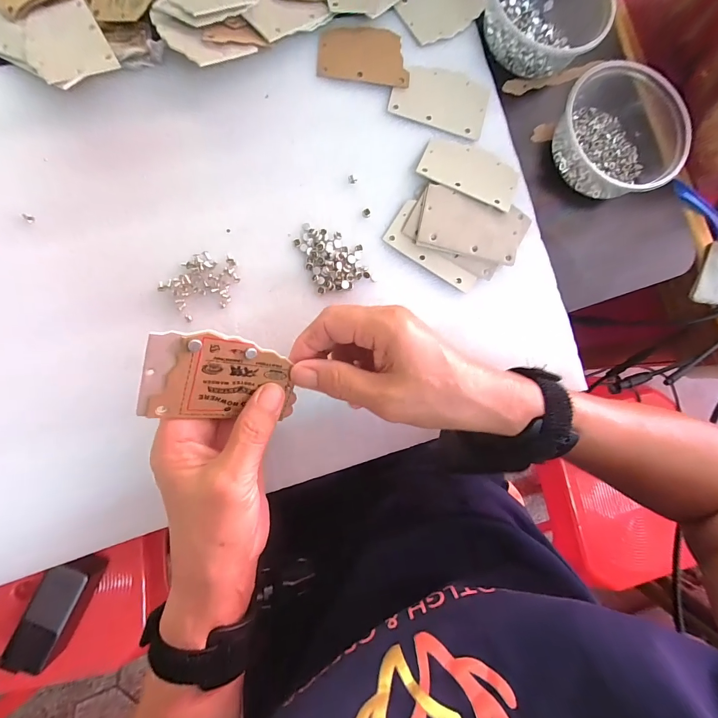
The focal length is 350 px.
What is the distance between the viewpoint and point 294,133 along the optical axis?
0.973 ft

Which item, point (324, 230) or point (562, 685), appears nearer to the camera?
point (562, 685)

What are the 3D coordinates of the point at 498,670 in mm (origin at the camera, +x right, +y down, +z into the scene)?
(69, 156, 175)

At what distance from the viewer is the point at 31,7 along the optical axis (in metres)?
0.274

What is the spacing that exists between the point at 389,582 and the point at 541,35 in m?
0.503

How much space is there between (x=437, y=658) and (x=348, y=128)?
14.89 inches

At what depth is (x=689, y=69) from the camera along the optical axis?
0.382m

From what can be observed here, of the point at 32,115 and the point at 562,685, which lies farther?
the point at 32,115

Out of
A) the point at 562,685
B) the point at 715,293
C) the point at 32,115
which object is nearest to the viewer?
the point at 562,685

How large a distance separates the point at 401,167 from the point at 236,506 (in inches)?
11.23

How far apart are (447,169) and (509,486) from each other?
0.372 meters

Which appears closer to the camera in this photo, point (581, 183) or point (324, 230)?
point (324, 230)

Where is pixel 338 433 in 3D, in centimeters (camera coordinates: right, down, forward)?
(-1.7, 6.2, 29.2)

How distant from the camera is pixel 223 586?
202 millimetres

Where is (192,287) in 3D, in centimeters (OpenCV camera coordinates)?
(-12.9, -5.6, 27.3)

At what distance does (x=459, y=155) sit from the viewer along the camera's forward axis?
0.307 m

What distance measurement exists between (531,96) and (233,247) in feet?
1.057

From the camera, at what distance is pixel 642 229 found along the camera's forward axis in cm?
34.5

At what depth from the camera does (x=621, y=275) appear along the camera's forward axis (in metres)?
0.334

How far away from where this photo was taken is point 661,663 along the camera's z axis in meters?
0.156

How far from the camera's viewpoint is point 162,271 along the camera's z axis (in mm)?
271

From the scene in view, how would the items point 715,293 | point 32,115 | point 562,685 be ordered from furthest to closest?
point 715,293 → point 32,115 → point 562,685

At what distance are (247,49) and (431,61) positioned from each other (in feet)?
0.523
